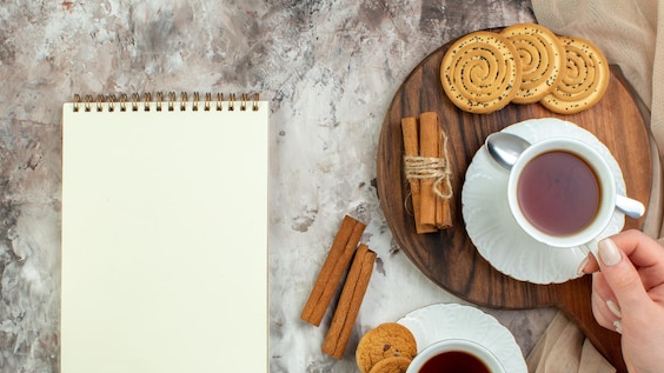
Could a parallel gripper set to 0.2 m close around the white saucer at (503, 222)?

Yes.

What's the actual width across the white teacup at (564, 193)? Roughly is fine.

I'd put it at 0.08 m.

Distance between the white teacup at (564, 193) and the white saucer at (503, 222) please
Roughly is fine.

Roughly 0.05 m in a straight line.

